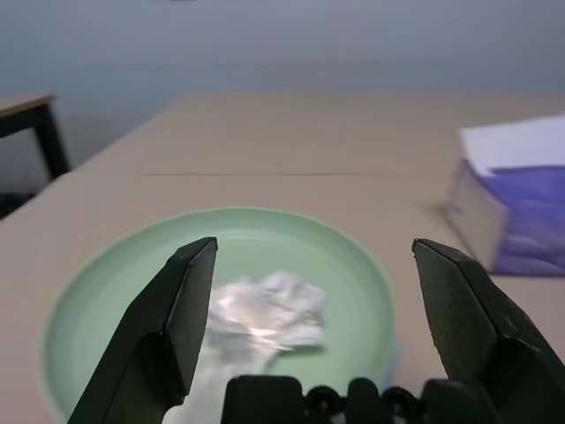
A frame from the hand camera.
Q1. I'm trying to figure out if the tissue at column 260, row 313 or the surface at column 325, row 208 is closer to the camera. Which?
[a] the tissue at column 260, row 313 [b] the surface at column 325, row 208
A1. a

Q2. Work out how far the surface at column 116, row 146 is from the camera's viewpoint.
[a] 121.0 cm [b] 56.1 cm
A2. b

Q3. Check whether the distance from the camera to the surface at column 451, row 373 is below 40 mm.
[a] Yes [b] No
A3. b

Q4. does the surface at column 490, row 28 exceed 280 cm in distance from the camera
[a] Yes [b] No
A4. b

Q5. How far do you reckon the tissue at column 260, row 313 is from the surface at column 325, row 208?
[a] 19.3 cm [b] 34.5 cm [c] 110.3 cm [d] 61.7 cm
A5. a

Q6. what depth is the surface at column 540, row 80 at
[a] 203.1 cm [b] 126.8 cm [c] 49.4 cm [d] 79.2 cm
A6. b

